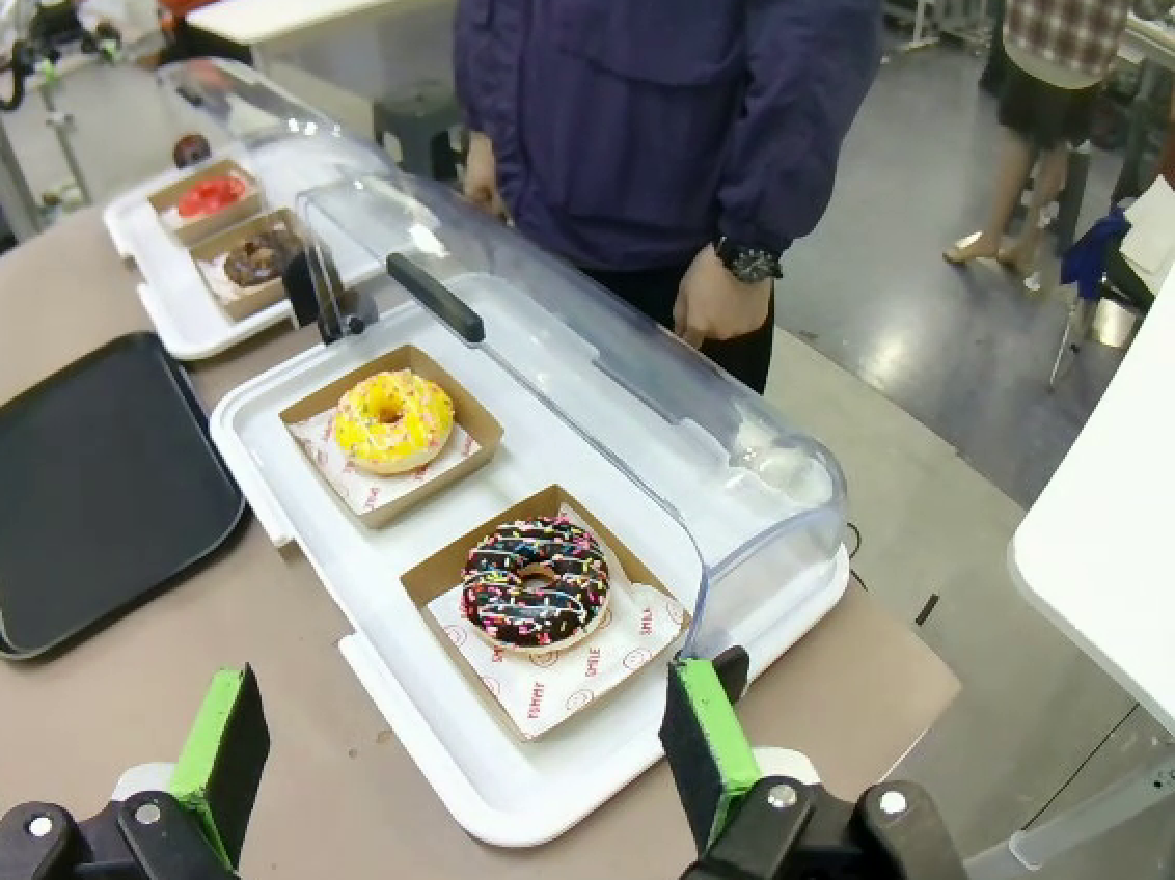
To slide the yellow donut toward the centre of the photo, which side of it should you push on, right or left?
Left.
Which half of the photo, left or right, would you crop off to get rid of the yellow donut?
Left.
